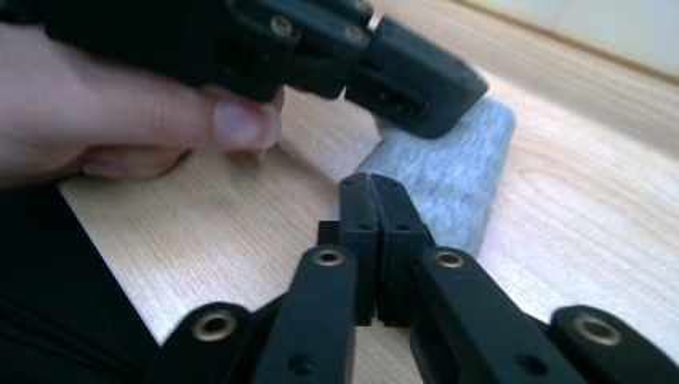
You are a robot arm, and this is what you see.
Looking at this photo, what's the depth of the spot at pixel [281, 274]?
about 12.4 cm
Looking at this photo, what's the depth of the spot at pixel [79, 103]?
about 7.6 cm
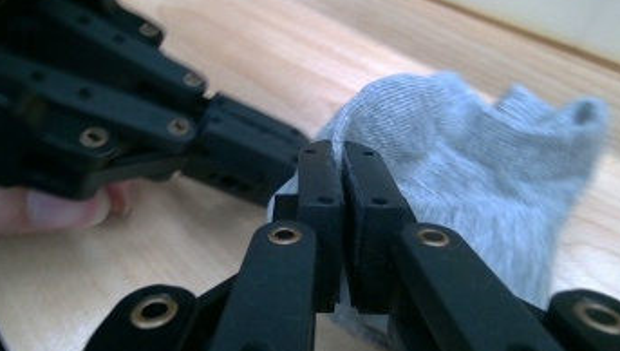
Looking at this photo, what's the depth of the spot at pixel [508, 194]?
about 10.4 cm
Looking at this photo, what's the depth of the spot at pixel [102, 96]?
about 9.7 cm
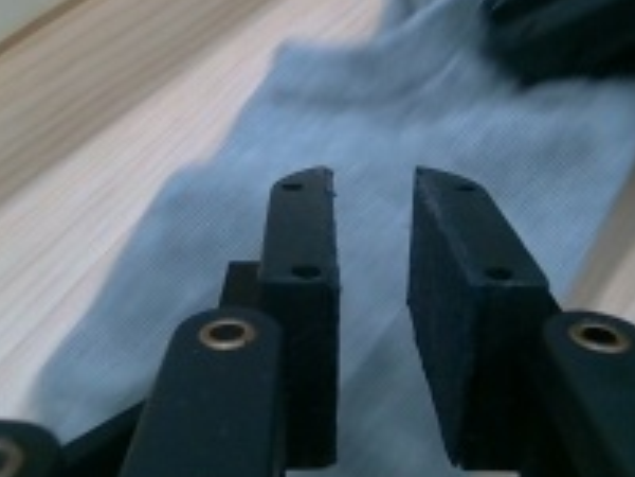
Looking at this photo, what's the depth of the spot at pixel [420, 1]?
about 17.6 cm
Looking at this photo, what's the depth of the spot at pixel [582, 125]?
about 14.3 cm
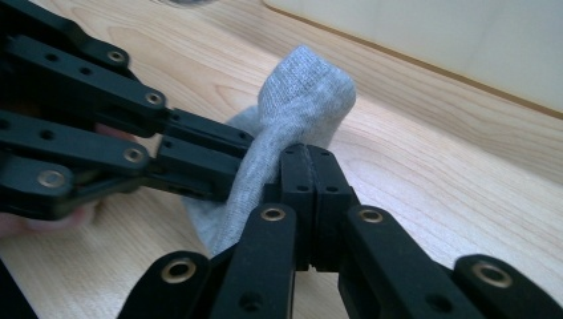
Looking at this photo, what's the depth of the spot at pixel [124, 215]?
about 14.1 cm
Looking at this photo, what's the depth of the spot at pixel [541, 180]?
about 13.1 cm
